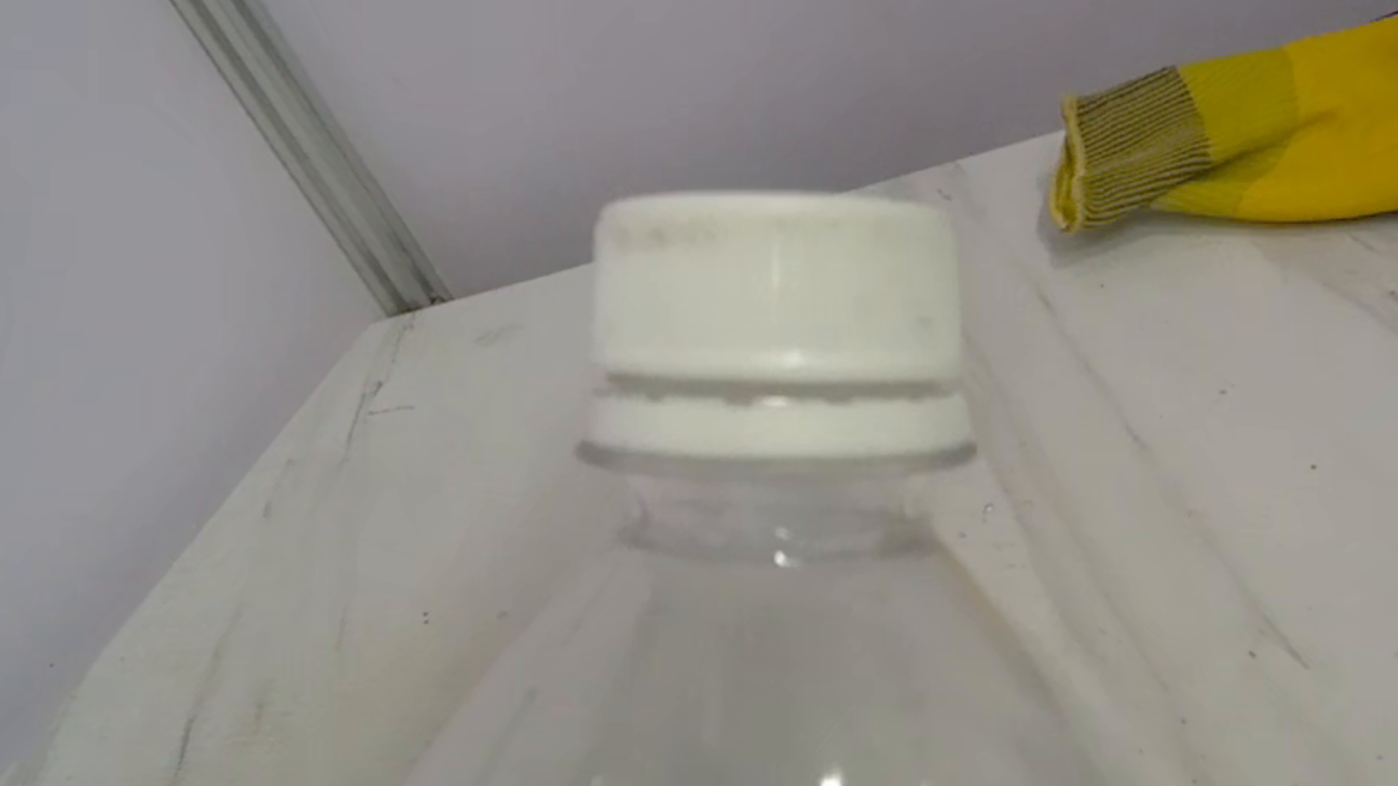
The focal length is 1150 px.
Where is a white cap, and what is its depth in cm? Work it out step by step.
Position in the image: (769, 308)
Edge pixels: (593, 326), (959, 326)
Apparent size = 959 - 593 = 366 px
Physical size ~ 2.6 cm
Distance from the camera = focal length * physical size / apparent size = 1150 * 2.6 / 366 = 8.2 cm
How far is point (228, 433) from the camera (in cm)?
67.1
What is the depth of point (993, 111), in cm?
62.1
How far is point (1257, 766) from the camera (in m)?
0.268
